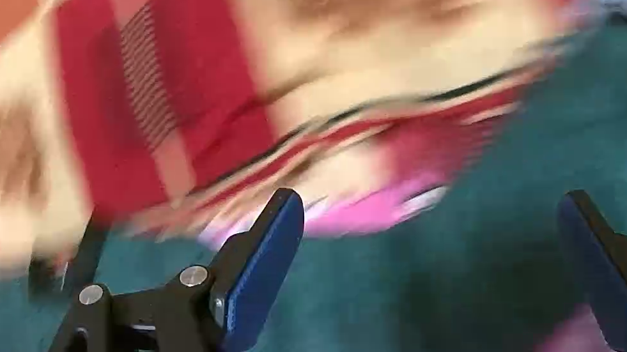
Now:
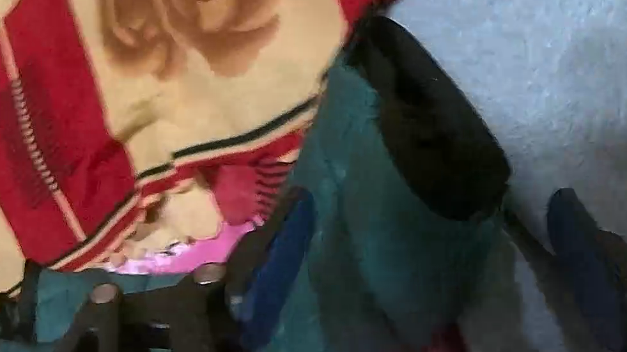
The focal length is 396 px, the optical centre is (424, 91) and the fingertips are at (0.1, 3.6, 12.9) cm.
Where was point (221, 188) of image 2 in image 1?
[401, 143]
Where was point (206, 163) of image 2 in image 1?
[390, 116]
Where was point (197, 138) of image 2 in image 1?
[377, 95]
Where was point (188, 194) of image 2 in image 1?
[357, 147]
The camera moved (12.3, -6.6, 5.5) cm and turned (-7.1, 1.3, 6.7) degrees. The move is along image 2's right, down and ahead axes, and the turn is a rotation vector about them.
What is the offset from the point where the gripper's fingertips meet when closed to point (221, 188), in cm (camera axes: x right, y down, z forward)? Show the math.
In image 1: (401, 143)
Lens distortion: too large to triangulate
Depth ~ 28.4 cm
Right of the camera ~ -16.4 cm
Down from the camera ~ 7.9 cm
From the fingertips = (right, down, depth) - fingertips = (-16.4, 7.9, 28.4) - (0.1, 3.6, 12.9) = (-16.5, 4.3, 15.5) cm
Would the fingertips close on that exact spot? no
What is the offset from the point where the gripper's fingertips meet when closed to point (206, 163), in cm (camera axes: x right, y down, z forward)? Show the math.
In image 1: (390, 116)
Lens distortion: too large to triangulate
Depth ~ 26.0 cm
Right of the camera ~ -16.3 cm
Down from the camera ~ 5.3 cm
From the fingertips = (right, down, depth) - fingertips = (-16.3, 5.3, 26.0) - (0.1, 3.6, 12.9) = (-16.4, 1.7, 13.1) cm
Would the fingertips close on that exact spot? no
